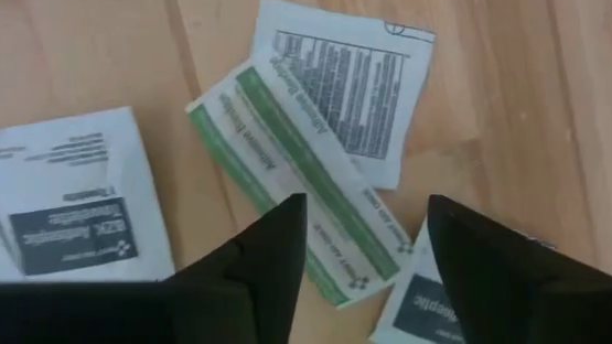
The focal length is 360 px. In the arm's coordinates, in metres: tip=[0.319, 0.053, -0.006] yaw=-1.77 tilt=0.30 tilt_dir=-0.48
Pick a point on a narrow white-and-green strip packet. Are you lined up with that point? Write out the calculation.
Narrow white-and-green strip packet: at (296, 185)
Where the gripper would land: (373, 200)
Error right in the image ≈ -0.026 m
Error up in the image ≈ 0.005 m
Image right, in the arm's axes = (cos(yaw), sin(yaw)) = (cos(-1.77), sin(-1.77)) = (-0.198, -0.980)
Image up, in the arm's axes = (-sin(yaw), cos(yaw)) = (0.980, -0.198)
Move = error right * image right + error up * image up = -0.026 * (-0.198, -0.980) + 0.005 * (0.980, -0.198) = (0.010, 0.024) m
Goal = tip + move = (0.319, 0.053) + (0.010, 0.024) = (0.329, 0.077) m
Distance to move = sqrt(0.010^2 + 0.024^2) = 0.026 m
Lined up (within 0.02 m)? 0.026 >= 0.02, so no
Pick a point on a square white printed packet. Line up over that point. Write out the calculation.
Square white printed packet: at (351, 86)
Where the gripper would land: (373, 200)
Error right in the image ≈ -0.008 m
Error up in the image ≈ 0.037 m
Image right, in the arm's axes = (cos(yaw), sin(yaw)) = (cos(-1.77), sin(-1.77)) = (-0.198, -0.980)
Image up, in the arm's axes = (-sin(yaw), cos(yaw)) = (0.980, -0.198)
Move = error right * image right + error up * image up = -0.008 * (-0.198, -0.980) + 0.037 * (0.980, -0.198) = (0.038, 0.001) m
Goal = tip + move = (0.319, 0.053) + (0.038, 0.001) = (0.357, 0.054) m
Distance to move = sqrt(0.038^2 + 0.001^2) = 0.038 m
Lined up before moving (within 0.02 m)? 0.038 >= 0.02, so no
